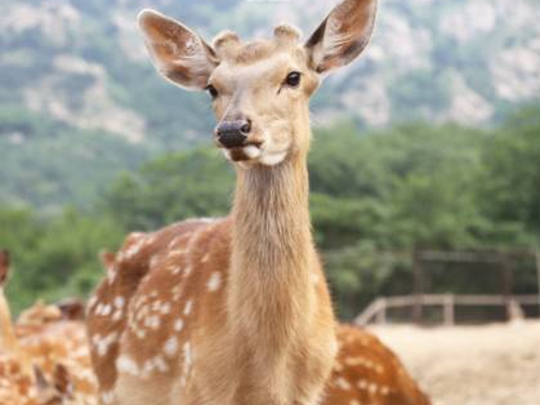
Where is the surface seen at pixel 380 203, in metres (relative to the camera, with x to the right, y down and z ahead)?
(3.32, 0.02, 32.72)

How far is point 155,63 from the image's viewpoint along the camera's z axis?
4311 mm

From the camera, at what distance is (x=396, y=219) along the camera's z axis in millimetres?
34275

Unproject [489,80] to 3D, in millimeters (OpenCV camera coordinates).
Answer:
(6907, -3841, 34587)

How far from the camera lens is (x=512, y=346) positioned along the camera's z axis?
14895 mm

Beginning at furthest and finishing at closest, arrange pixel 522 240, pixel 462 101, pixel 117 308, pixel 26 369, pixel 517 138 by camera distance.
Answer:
pixel 462 101 → pixel 522 240 → pixel 517 138 → pixel 26 369 → pixel 117 308

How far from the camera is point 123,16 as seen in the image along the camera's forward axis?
118 ft

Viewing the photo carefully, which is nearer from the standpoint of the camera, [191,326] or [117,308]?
[191,326]

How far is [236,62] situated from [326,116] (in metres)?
63.8

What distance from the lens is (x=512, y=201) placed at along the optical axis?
2864 centimetres

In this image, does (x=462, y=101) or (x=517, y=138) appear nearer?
(x=517, y=138)

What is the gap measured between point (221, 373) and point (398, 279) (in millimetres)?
23271

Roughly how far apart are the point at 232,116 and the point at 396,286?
23.9 m

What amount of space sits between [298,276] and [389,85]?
64.3m

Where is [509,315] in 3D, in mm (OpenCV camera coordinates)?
(4712, 2220, 21500)

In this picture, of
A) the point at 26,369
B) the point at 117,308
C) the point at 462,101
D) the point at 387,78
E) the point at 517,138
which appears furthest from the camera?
the point at 387,78

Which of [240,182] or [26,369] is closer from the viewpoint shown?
[240,182]

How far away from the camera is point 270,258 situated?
389 cm

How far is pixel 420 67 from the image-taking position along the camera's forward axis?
2336 inches

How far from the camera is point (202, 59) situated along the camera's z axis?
413cm

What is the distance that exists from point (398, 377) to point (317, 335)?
10.9 ft

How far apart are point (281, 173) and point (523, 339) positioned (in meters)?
12.1

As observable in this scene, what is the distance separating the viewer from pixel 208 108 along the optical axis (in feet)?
15.6
